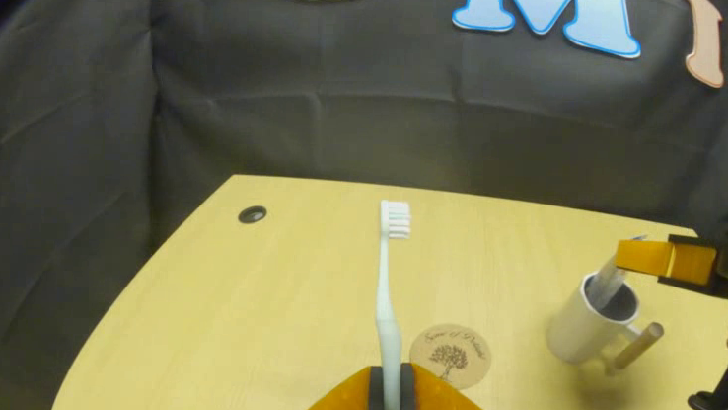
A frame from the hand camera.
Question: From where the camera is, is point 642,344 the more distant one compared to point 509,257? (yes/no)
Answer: no

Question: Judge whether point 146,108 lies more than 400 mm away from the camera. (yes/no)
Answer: yes

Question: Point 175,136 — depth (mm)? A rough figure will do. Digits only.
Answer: 929

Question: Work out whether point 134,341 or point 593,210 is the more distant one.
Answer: point 593,210

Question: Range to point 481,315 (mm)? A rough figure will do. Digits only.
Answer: 413

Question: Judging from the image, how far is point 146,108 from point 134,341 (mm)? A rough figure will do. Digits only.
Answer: 810

